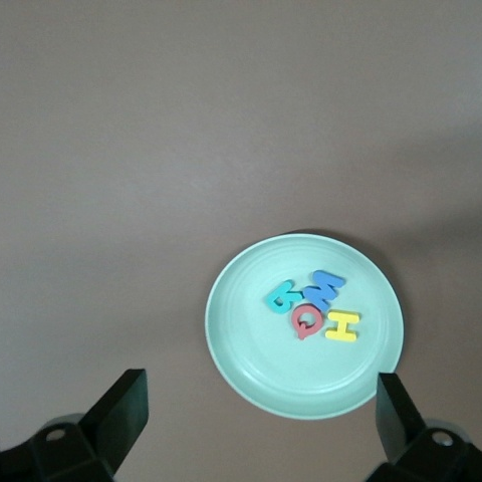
Euclidean distance to the mint green plate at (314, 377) from fingertips ... 27.2 cm.
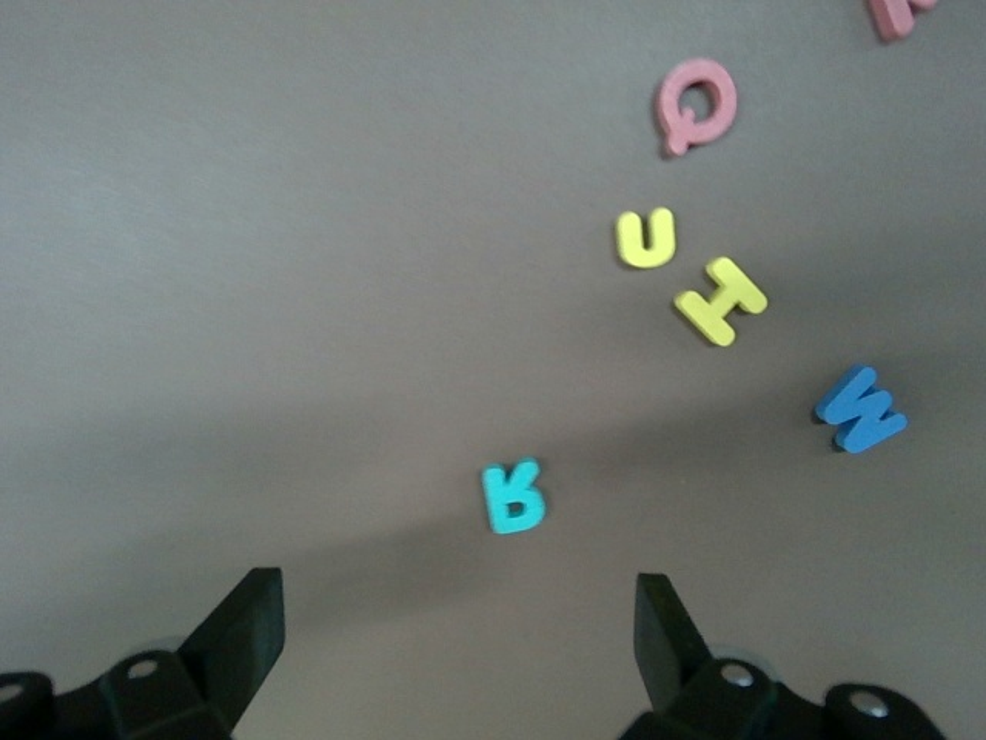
Euclidean distance to the blue zigzag letter at (854, 404) from fingertips ... 22.0 cm.
